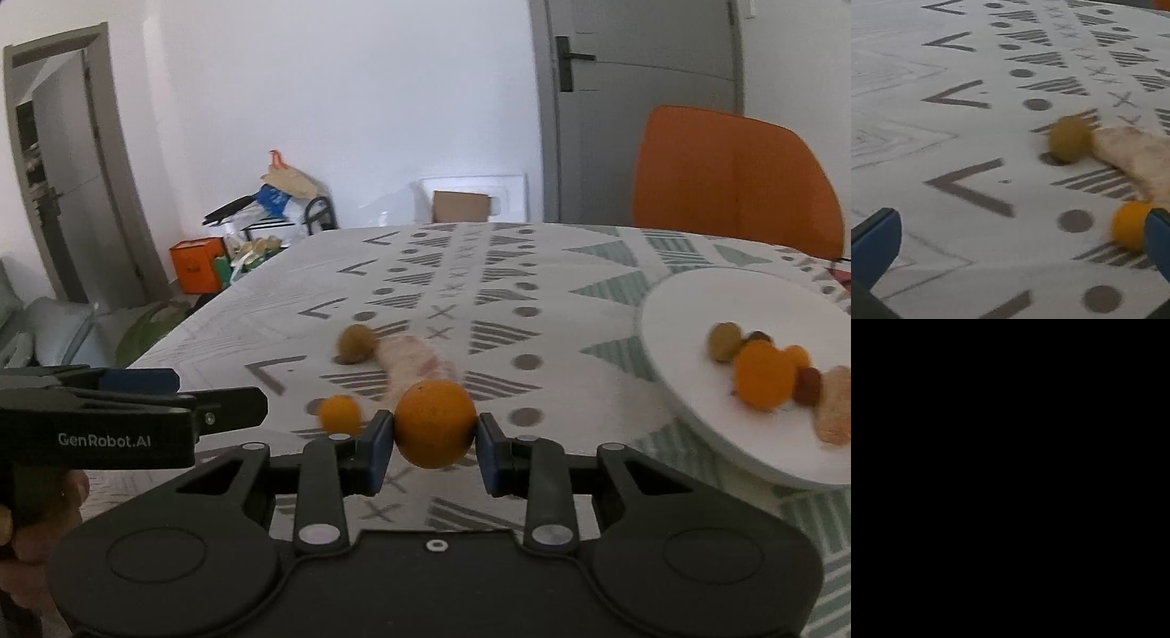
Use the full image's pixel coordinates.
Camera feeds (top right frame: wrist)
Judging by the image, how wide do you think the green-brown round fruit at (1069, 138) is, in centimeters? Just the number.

2.6

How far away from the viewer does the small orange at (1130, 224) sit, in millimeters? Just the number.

198

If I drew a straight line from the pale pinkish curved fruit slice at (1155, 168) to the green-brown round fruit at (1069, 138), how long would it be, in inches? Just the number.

2.1

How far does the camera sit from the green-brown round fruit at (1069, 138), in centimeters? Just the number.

24.3

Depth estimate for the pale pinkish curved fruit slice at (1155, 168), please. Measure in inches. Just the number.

9.3

